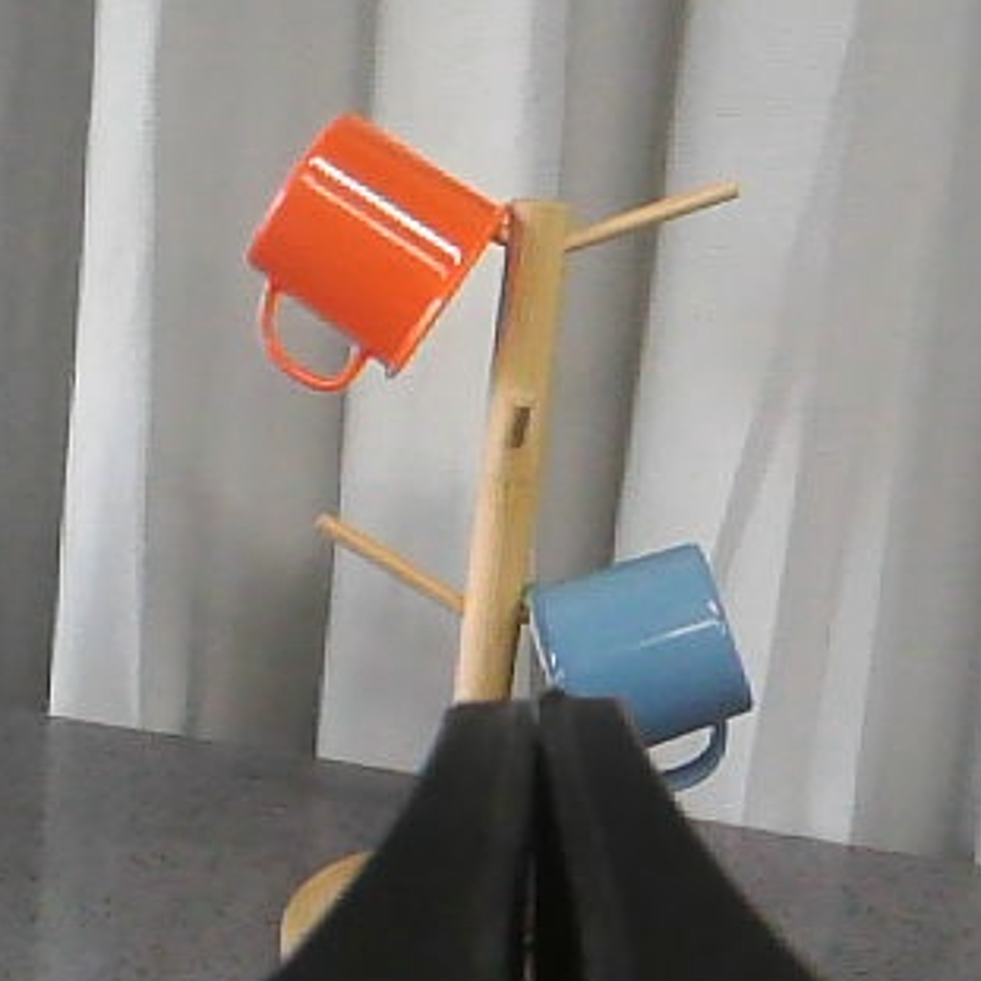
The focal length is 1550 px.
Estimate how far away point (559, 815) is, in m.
0.093
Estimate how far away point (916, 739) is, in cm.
72.5
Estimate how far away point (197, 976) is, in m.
0.572
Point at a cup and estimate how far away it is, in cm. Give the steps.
Pixel: (367, 238)
Edge pixels: (269, 211), (438, 316)
Apparent span = √((438 − 269)² + (316 − 211)²) = 199 px
Actual span ≈ 6.8 cm
Depth = focal length × actual span ÷ apparent span = 1550 × 6.8 ÷ 199 = 53.0 cm
